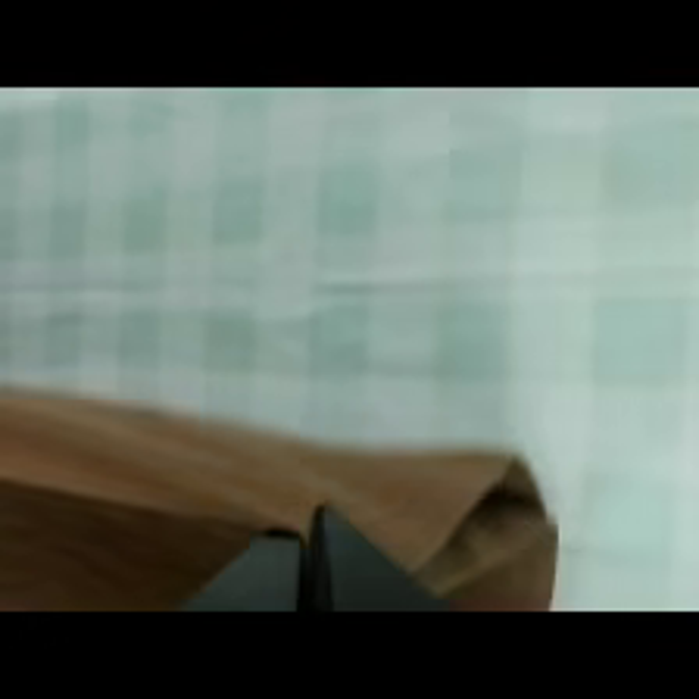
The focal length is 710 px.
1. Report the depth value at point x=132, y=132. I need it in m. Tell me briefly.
The z-distance from the camera to point x=132, y=132 is 0.516 meters.
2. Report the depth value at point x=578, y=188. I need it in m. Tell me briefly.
The z-distance from the camera to point x=578, y=188 is 0.363 meters.
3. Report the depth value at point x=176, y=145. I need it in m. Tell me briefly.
The z-distance from the camera to point x=176, y=145 is 0.499 meters.
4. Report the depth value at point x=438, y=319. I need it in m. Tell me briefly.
The z-distance from the camera to point x=438, y=319 is 0.393 meters.
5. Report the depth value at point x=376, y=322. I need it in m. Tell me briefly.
The z-distance from the camera to point x=376, y=322 is 0.412 meters.
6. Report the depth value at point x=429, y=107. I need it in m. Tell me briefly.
The z-distance from the camera to point x=429, y=107 is 0.403 meters.
